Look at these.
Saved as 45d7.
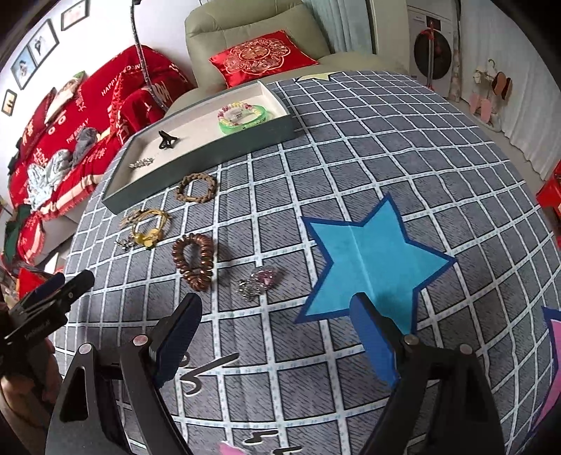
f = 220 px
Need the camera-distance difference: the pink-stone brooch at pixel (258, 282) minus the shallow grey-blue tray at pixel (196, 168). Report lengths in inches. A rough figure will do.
-4
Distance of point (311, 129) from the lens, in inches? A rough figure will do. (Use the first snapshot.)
10
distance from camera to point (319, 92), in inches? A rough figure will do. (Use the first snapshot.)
13
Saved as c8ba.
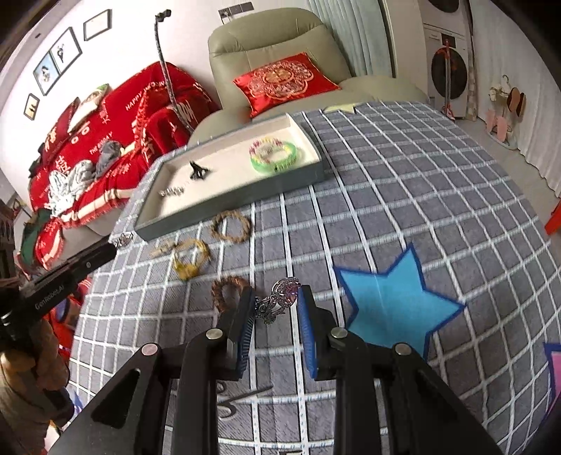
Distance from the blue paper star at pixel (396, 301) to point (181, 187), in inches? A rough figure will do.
15
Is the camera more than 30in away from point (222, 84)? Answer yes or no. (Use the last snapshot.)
yes
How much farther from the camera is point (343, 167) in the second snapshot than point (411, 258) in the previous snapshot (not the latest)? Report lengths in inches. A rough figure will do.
5
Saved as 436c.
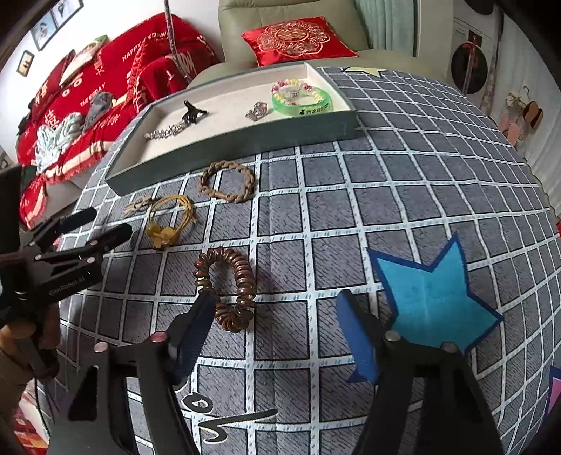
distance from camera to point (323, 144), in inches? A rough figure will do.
8
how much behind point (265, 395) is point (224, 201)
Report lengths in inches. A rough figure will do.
3
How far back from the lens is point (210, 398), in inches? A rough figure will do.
4
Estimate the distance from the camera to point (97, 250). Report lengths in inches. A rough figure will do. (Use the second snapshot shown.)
6
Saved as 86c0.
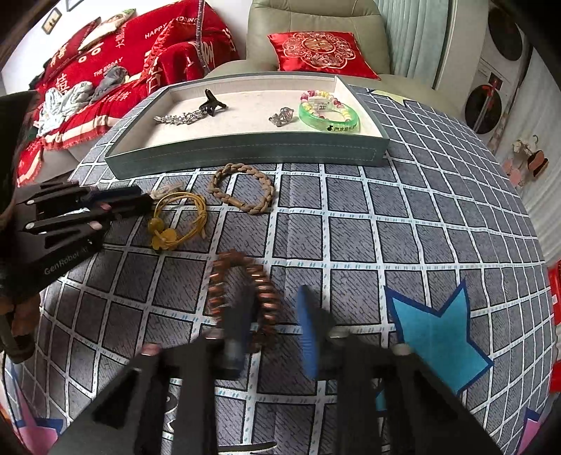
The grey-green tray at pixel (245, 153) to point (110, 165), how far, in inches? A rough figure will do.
6
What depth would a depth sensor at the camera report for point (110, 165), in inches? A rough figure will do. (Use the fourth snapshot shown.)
7
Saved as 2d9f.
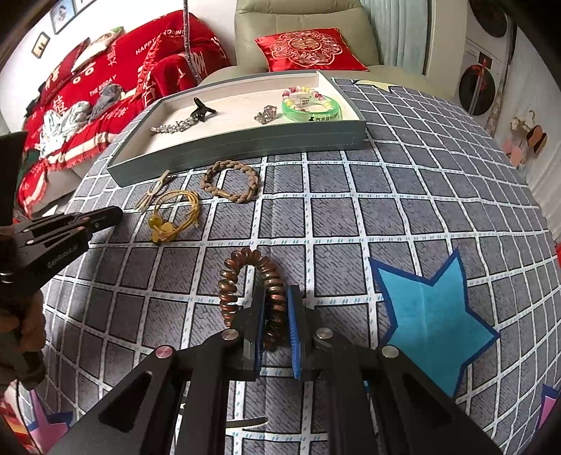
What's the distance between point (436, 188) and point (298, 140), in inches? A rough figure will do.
6
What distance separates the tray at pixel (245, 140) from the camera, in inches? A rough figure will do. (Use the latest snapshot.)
7
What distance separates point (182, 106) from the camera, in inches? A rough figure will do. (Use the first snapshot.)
25
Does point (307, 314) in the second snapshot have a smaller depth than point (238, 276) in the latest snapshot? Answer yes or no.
yes
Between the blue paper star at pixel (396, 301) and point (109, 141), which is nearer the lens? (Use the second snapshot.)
blue paper star at pixel (396, 301)
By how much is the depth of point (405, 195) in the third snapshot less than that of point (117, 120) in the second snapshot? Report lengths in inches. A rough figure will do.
38
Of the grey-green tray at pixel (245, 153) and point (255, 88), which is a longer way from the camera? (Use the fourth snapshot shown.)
point (255, 88)
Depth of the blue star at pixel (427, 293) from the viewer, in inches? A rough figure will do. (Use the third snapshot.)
5
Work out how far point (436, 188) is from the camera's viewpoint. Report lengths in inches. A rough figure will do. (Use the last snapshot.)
6
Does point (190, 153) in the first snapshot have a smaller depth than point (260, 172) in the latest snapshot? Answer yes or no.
no
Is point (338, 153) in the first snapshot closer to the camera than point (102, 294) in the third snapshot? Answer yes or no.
no
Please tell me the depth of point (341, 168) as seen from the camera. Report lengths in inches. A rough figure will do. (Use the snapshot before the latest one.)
7
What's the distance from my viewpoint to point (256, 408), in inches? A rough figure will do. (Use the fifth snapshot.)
4
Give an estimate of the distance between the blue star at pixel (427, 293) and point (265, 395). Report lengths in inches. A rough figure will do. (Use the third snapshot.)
5
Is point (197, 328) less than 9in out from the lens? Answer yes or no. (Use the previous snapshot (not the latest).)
yes
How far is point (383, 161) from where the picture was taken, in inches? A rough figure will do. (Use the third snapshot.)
7
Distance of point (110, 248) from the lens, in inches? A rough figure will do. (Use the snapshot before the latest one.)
6
